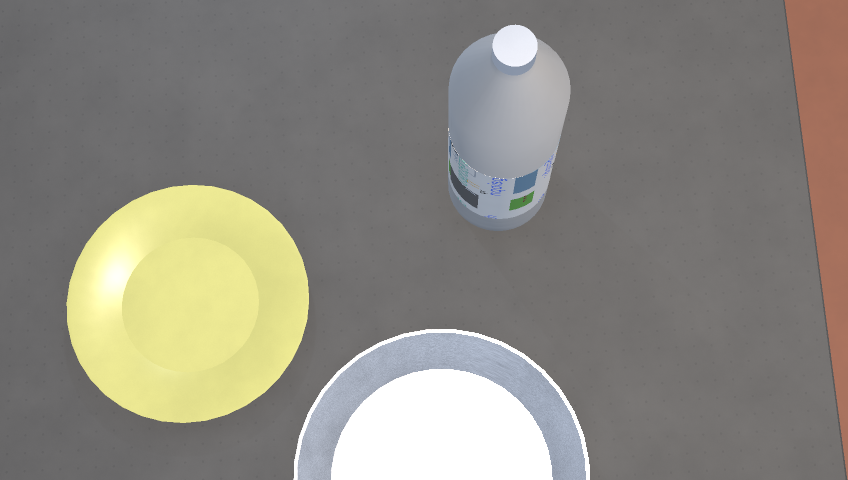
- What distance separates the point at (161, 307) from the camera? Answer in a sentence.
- The distance from the camera to the point at (161, 307) is 1.164 meters.
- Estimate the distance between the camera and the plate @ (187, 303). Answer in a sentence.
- From the lens, the plate @ (187, 303) is about 1.165 meters away.
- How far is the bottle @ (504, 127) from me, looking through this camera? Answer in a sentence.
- The camera is separated from the bottle @ (504, 127) by 0.943 meters.
